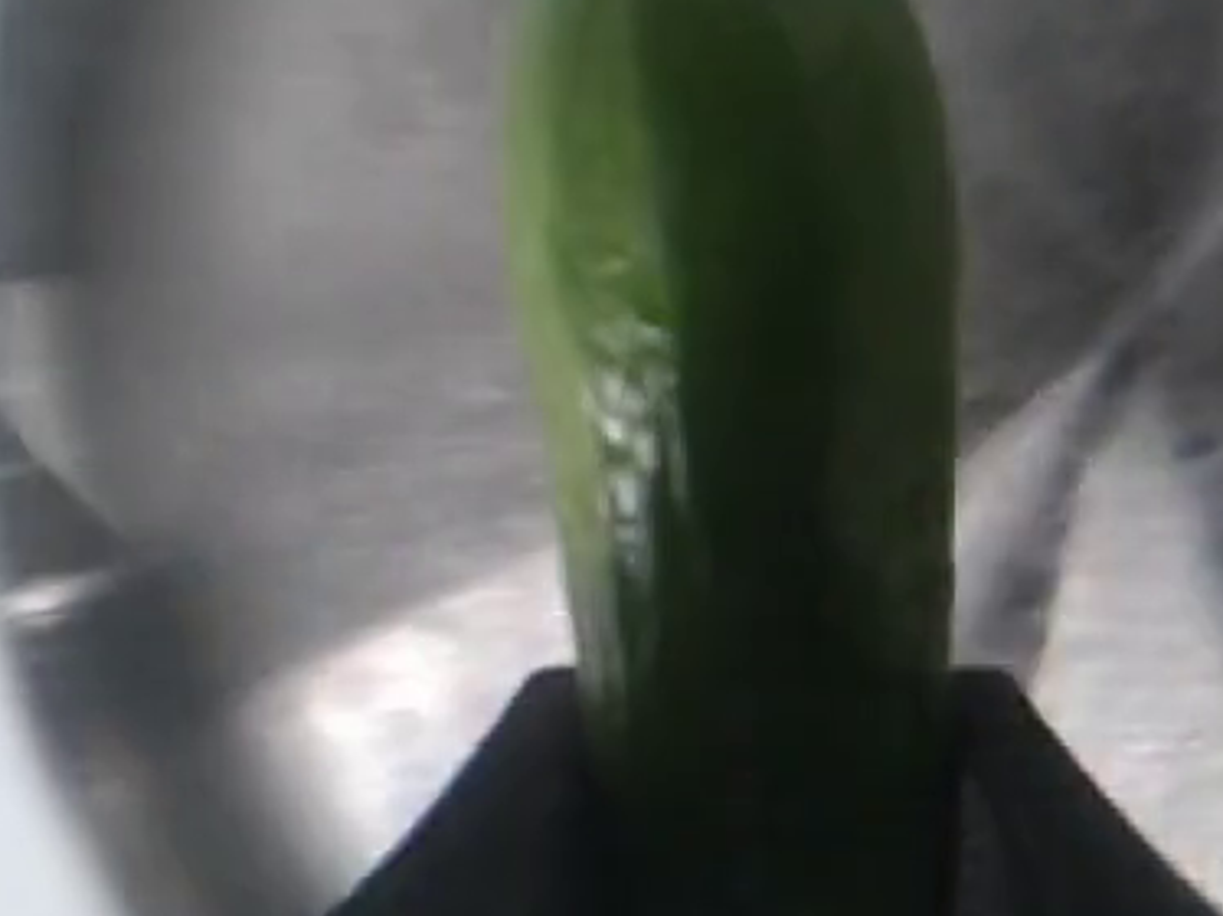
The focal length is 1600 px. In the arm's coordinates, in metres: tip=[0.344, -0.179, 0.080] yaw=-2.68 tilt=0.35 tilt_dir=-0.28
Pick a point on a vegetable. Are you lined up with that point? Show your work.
Vegetable: at (737, 302)
Where the gripper would land: (769, 788)
Offset right in the picture ≈ 0.003 m
Offset up in the picture ≈ 0.038 m
Picture right, in the arm's axes = (cos(yaw), sin(yaw)) = (cos(-2.68), sin(-2.68)) = (-0.895, -0.445)
Picture up, in the arm's axes = (-sin(yaw), cos(yaw)) = (0.445, -0.895)
Move = offset right × picture right + offset up × picture up = 0.003 × (-0.895, -0.445) + 0.038 × (0.445, -0.895) = (0.014, -0.035) m
Goal = tip + move = (0.344, -0.179) + (0.014, -0.035) = (0.358, -0.214) m
Distance to move = √(0.014² + (-0.035)²) = 0.038 m
Lined up (within 0.02 m)? 0.038 ≥ 0.02, so no
